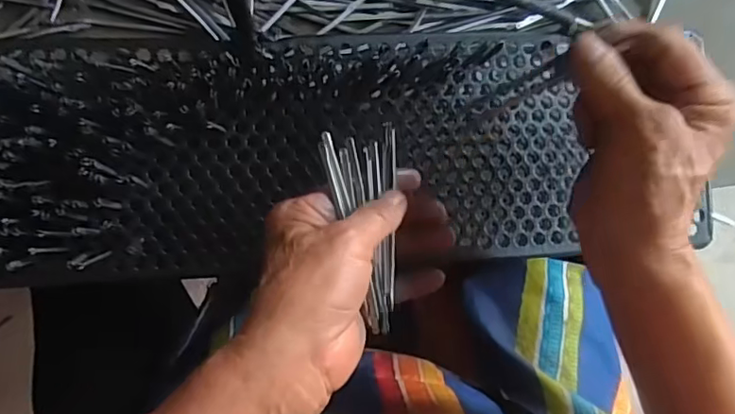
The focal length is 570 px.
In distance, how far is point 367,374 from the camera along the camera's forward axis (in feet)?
1.395

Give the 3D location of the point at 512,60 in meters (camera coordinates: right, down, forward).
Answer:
(0.094, -0.095, 0.371)

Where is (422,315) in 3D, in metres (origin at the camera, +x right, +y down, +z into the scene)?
(0.046, 0.091, 0.480)

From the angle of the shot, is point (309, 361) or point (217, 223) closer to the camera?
point (309, 361)

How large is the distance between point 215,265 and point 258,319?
107 millimetres

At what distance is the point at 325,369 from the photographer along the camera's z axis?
0.265 meters

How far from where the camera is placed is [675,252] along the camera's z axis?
0.904 feet

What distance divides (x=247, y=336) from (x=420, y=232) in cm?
12.4

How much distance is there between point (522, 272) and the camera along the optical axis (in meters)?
0.470

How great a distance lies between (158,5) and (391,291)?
275 millimetres

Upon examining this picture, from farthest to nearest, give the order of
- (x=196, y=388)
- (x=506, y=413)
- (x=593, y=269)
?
1. (x=506, y=413)
2. (x=593, y=269)
3. (x=196, y=388)

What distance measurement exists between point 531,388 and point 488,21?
0.283m

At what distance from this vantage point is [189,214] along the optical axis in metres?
0.352

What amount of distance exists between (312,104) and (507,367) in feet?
0.819

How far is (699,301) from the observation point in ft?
0.896

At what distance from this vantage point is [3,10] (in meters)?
0.415

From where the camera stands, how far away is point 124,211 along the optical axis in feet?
1.130

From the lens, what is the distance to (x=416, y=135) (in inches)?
14.33

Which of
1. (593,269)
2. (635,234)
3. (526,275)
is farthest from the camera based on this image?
(526,275)

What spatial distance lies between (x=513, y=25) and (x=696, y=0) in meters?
0.161

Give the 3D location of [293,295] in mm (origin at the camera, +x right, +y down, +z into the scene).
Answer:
(-34, 40, 259)

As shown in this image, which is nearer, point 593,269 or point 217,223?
point 593,269

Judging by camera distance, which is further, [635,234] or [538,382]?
[538,382]
